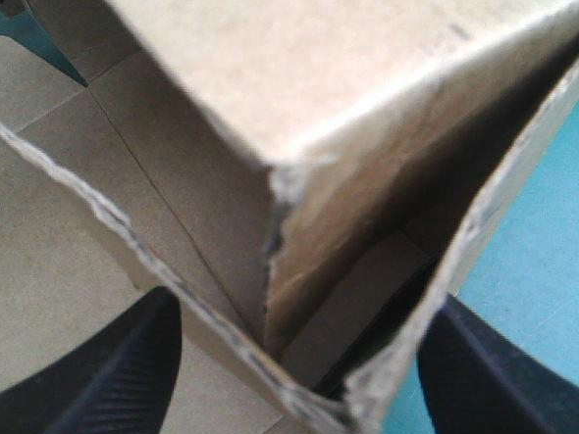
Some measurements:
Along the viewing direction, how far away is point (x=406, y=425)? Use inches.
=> Roughly 9.0 in.
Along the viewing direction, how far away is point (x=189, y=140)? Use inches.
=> Roughly 11.5 in.
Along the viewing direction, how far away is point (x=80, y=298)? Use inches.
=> Roughly 10.7 in.
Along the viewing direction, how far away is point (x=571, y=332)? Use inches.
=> Roughly 9.3 in.
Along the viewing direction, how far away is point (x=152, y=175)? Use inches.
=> Roughly 11.3 in.
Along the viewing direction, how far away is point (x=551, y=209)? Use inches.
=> Roughly 10.4 in.
